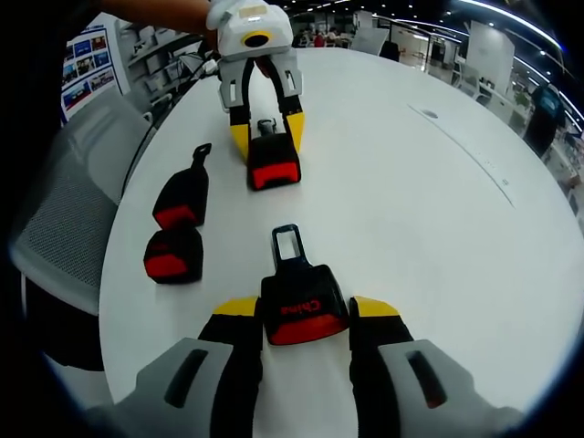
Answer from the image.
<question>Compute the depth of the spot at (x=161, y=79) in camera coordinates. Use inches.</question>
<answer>Around 53.8 in.</answer>
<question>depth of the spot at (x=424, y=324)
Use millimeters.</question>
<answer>Around 102 mm.</answer>
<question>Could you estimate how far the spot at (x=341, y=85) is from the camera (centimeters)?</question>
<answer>Around 41.0 cm.</answer>
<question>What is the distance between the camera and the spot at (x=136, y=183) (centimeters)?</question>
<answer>Around 23.5 cm.</answer>
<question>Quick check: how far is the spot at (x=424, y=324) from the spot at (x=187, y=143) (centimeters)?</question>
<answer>Around 39.6 cm.</answer>
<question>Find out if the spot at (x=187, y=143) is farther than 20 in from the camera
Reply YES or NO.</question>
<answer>NO.</answer>
